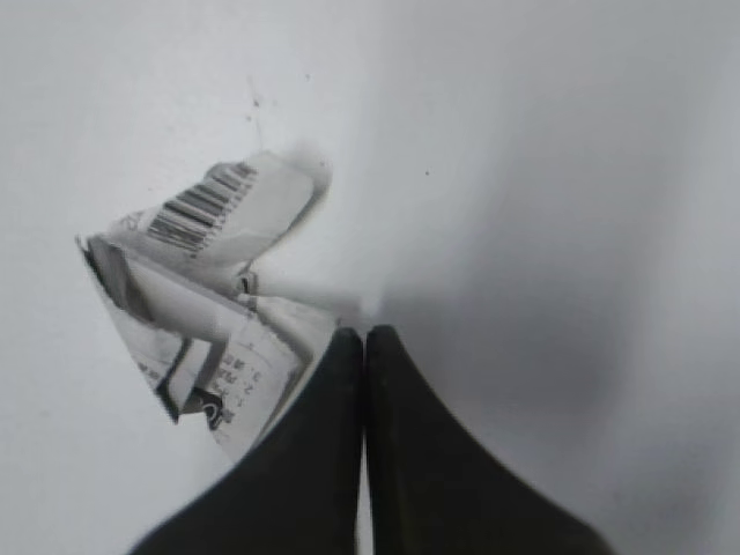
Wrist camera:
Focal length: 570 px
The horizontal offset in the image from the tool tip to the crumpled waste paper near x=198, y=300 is 4.4 centimeters to the left.
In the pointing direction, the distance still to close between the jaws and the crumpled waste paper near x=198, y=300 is 3.3 centimeters.
